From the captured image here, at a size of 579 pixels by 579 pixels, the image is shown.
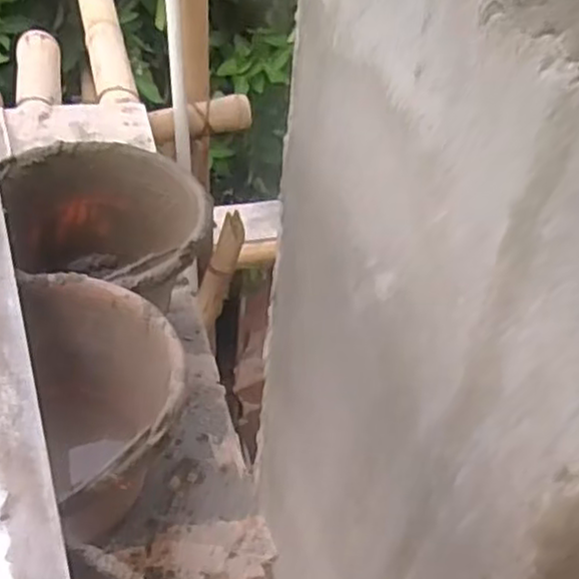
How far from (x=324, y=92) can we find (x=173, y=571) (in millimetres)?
851

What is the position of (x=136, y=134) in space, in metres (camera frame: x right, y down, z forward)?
(-0.244, -0.242, 1.170)

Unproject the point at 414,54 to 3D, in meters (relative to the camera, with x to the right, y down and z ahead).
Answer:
(0.137, -0.262, 0.892)

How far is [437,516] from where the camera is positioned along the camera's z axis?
0.952 m

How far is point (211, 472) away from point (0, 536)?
12.45 inches

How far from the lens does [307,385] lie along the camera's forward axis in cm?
153.9

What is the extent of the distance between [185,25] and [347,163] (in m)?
0.382

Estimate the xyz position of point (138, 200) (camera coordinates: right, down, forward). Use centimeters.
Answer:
(-17.4, -10.0, 83.9)

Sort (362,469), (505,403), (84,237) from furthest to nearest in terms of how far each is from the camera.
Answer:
(362,469), (84,237), (505,403)

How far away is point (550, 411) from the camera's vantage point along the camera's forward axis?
690mm

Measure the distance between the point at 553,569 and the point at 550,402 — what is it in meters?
0.167

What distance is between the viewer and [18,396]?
48.9cm

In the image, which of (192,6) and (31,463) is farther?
(192,6)

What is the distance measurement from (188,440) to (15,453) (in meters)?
0.292

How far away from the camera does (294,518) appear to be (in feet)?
6.043

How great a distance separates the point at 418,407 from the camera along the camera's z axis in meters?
0.991

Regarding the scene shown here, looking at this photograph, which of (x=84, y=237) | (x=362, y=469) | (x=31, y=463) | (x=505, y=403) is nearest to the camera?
(x=31, y=463)

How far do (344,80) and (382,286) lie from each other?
0.310 metres

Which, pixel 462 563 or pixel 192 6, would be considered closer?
pixel 462 563

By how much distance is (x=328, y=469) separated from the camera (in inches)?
57.99

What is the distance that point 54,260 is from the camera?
85.3 cm

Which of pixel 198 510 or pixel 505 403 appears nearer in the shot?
pixel 198 510

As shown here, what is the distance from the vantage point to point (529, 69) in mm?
682
